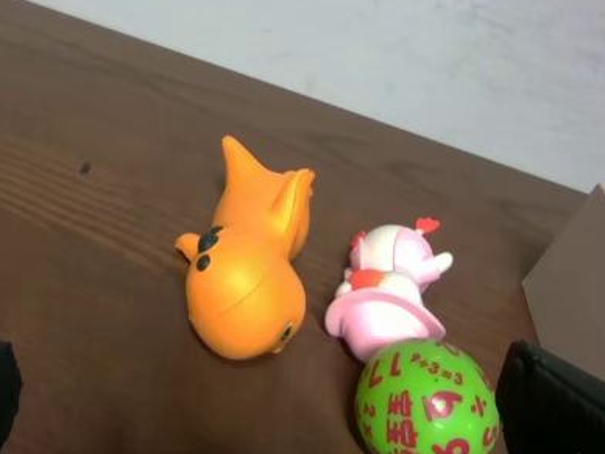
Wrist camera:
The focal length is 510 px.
The off-center distance of the green ball from the gripper centerline is 7.8 centimeters to the right.
Distance from the fingertips to the orange toy animal: 15.8 centimeters.
In my own camera frame, to point at the green ball I have to go down.
To be level with the green ball, the gripper must still advance 8.8 centimeters.
